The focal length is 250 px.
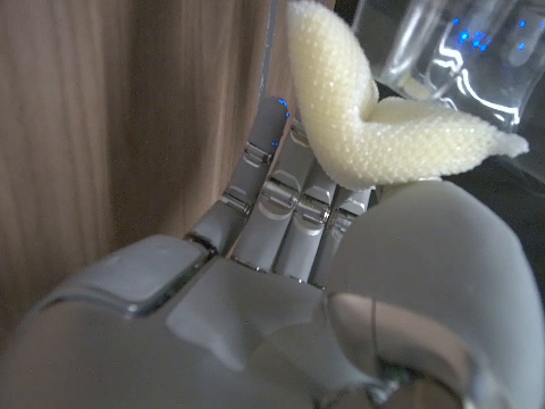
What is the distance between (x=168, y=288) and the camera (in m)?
0.065

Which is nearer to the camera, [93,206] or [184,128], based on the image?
[93,206]

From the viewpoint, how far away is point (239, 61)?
23.1 cm

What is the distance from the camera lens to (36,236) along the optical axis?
4.96 inches

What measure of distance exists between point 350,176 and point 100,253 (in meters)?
0.150

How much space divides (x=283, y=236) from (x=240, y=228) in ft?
0.057

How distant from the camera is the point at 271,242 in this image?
3.92 inches

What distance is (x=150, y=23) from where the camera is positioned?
0.146m

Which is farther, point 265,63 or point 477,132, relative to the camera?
point 265,63

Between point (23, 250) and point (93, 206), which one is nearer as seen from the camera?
point (23, 250)

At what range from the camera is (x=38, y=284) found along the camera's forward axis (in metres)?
0.132

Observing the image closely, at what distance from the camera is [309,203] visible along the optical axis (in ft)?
0.350

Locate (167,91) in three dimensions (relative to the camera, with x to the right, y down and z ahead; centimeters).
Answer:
(-6.3, -6.4, 16.9)

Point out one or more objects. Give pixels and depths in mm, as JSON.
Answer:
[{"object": "sponge", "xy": [387, 119], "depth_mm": 69}]

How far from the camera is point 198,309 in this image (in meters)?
0.062

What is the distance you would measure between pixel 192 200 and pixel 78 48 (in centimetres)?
12.0

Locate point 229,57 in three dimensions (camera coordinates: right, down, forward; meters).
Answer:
(-0.033, -0.110, 0.216)
